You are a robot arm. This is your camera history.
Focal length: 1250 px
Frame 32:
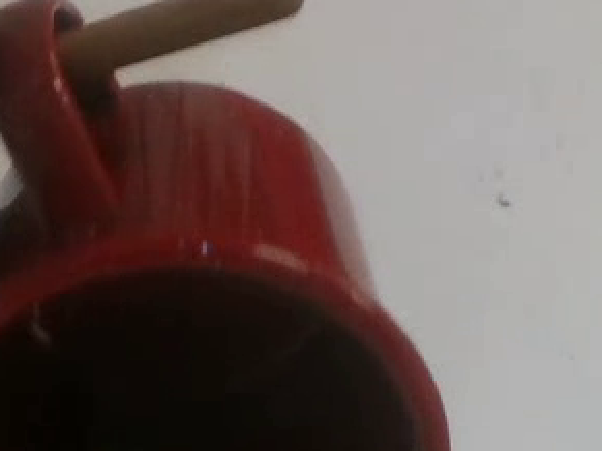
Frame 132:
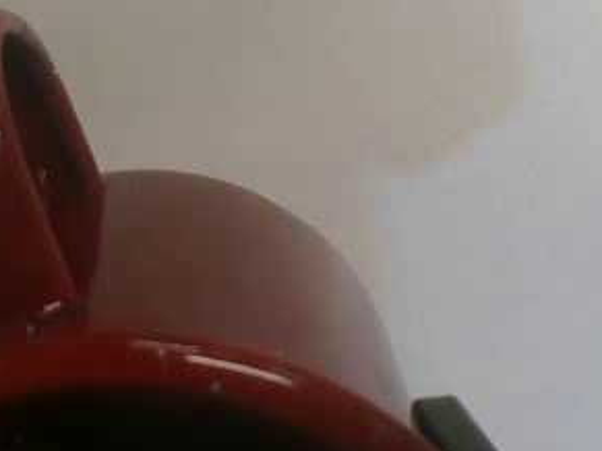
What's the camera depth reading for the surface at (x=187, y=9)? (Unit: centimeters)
29.0
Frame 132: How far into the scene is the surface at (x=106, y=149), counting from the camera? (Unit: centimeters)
29.0
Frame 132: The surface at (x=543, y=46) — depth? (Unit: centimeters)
29.1
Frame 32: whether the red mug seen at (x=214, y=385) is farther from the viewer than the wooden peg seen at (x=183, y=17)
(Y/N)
Y.
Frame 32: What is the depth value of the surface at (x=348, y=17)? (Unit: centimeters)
62.2
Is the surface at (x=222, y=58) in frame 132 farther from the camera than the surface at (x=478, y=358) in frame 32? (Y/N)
N.
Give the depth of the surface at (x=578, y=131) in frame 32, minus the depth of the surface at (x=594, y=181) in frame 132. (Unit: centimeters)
32.5
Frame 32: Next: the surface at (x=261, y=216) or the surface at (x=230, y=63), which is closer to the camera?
surface at (x=261, y=216)
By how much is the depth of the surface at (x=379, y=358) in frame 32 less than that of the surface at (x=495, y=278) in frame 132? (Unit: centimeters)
7.3
